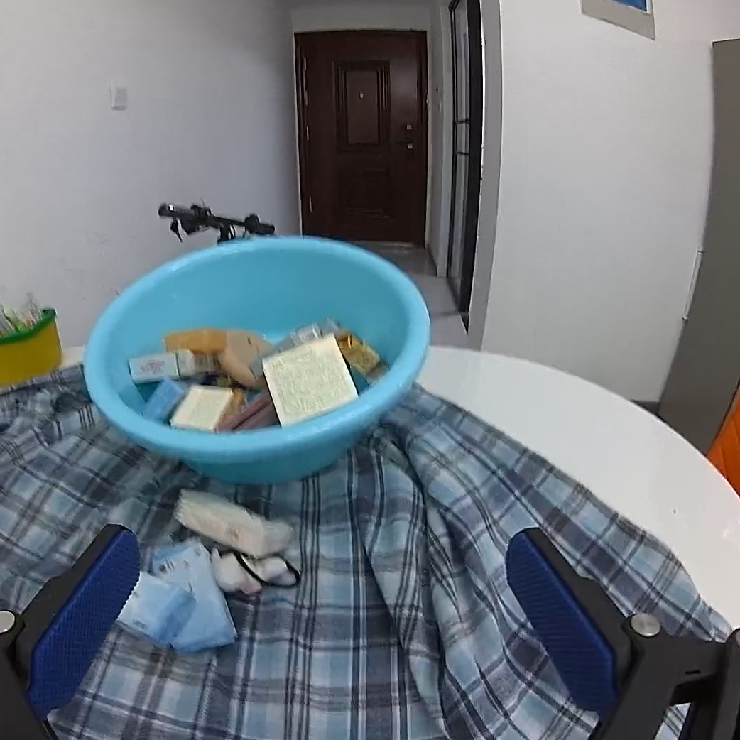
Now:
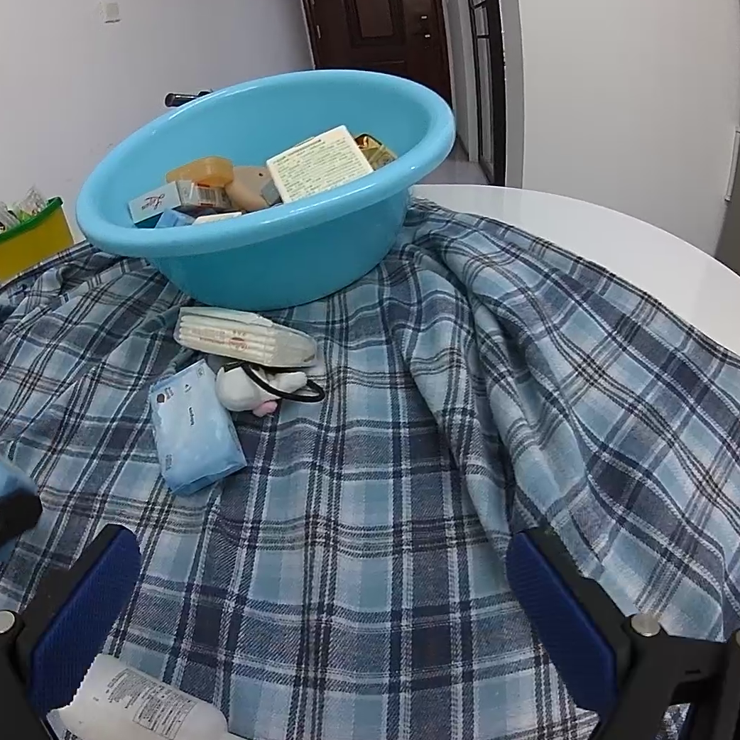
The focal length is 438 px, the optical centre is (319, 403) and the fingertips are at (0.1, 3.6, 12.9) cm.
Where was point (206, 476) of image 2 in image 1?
[206, 644]
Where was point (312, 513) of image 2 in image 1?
[290, 678]
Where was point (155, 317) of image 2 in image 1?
[151, 478]
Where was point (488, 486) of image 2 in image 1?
[425, 664]
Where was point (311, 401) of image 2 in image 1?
[289, 588]
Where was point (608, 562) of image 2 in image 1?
[516, 715]
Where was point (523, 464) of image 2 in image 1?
[452, 652]
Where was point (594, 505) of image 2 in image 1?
[507, 674]
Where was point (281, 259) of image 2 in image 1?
[269, 459]
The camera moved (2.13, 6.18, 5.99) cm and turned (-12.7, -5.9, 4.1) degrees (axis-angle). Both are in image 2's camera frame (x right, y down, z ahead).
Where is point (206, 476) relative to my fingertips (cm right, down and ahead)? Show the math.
In image 1: (206, 644)
Lens distortion: too large to triangulate
Depth by eye: about 21.2 cm
Right of the camera = (x - centre x) * depth / focal length = (206 - 319) * 21.2 / 438 = -5.5 cm
Down from the camera = (y - centre y) * depth / focal length = (476 - 403) * 21.2 / 438 = 3.5 cm
From the fingertips = (right, down, depth) - fingertips = (-5.5, 3.5, 21.2) - (0.1, 3.6, 12.9) = (-5.6, -0.1, 8.3) cm
Between the fingers? no
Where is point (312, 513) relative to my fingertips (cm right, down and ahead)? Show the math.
In image 1: (290, 678)
Lens distortion: too large to triangulate
Depth by eye: about 20.0 cm
Right of the camera = (x - centre x) * depth / focal length = (312 - 319) * 20.0 / 438 = -0.3 cm
Down from the camera = (y - centre y) * depth / focal length = (513 - 403) * 20.0 / 438 = 5.0 cm
From the fingertips = (right, down, depth) - fingertips = (-0.3, 5.0, 20.0) - (0.1, 3.6, 12.9) = (-0.4, 1.4, 7.1) cm
Between the fingers? no
